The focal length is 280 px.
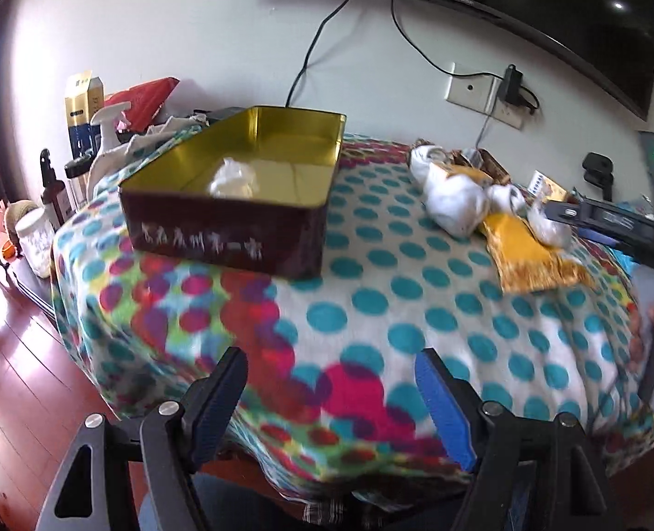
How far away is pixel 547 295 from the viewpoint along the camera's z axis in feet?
0.697

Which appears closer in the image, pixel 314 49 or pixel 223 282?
pixel 223 282

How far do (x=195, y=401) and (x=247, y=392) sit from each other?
0.230 ft

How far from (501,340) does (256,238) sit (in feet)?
0.590

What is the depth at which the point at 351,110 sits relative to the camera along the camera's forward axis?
1.675 feet

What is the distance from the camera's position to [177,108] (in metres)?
0.556

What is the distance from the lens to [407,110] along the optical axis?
48.4 centimetres

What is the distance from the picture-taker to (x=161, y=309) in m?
0.153

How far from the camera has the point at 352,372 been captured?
0.142 meters

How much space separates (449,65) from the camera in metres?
0.404

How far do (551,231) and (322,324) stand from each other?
23.6 centimetres

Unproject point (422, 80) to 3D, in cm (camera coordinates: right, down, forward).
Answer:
(18.2, -35.9, 43.8)

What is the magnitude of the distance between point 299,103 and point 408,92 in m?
0.223

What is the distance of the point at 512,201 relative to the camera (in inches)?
9.99

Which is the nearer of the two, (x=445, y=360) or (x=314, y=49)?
(x=445, y=360)

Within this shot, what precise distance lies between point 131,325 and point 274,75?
553 mm

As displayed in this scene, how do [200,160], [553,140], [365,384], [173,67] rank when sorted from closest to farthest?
[365,384], [200,160], [553,140], [173,67]

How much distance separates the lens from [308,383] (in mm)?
136

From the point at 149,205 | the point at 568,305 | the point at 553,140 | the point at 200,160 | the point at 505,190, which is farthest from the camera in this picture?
the point at 553,140

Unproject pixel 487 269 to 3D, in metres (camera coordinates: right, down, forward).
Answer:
(0.147, 0.003, 0.231)

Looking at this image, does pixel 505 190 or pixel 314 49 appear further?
pixel 314 49

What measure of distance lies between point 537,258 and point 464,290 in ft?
0.234

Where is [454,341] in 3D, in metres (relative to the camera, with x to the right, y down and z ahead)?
(0.082, 0.048, 0.165)
